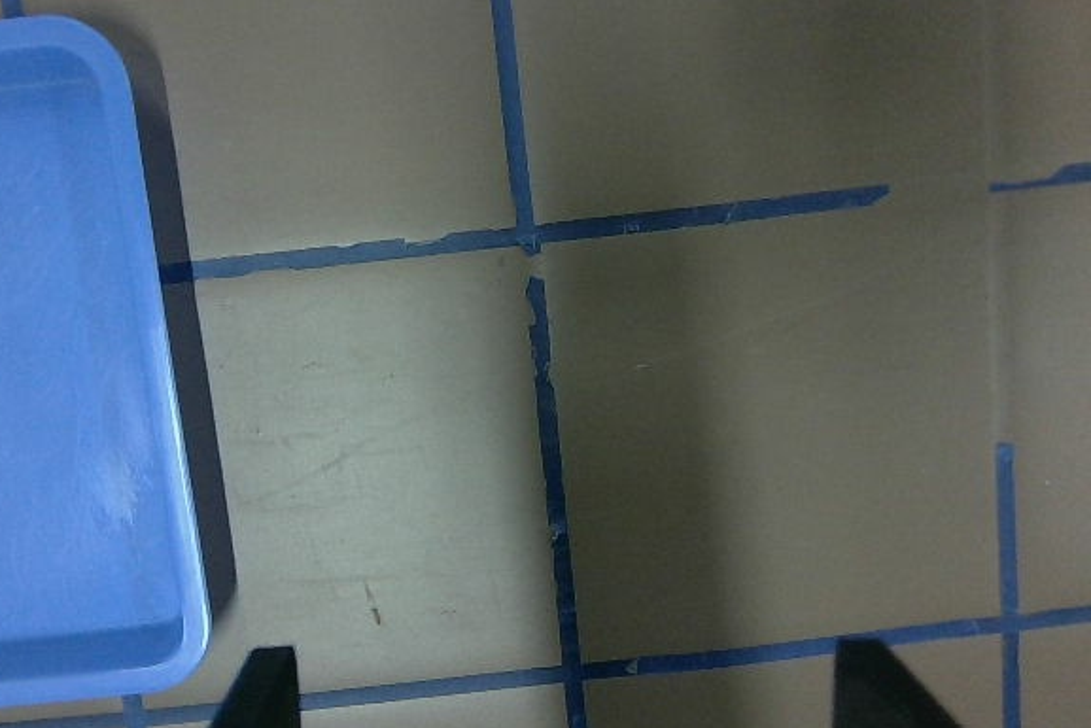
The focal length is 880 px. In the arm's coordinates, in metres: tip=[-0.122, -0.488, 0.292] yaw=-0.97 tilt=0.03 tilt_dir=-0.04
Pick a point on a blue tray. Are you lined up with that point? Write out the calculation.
Blue tray: pixel (38, 494)
Where the gripper would land: (509, 405)
Offset right in the picture: about -0.246 m
Offset up in the picture: about -0.041 m
Picture right, in the arm's axes = (cos(yaw), sin(yaw)) = (cos(-0.97), sin(-0.97)) = (0.565, -0.825)
Picture up, in the arm's axes = (-sin(yaw), cos(yaw)) = (0.825, 0.565)
Move = offset right * picture right + offset up * picture up = -0.246 * (0.565, -0.825) + (-0.041) * (0.825, 0.565) = (-0.173, 0.180) m
New position = tip + move = (-0.122, -0.488) + (-0.173, 0.180) = (-0.295, -0.308) m
Length of the move = sqrt((-0.173)^2 + 0.180^2) = 0.250 m
Lined up (within 0.02 m)? 0.250 >= 0.02, so no
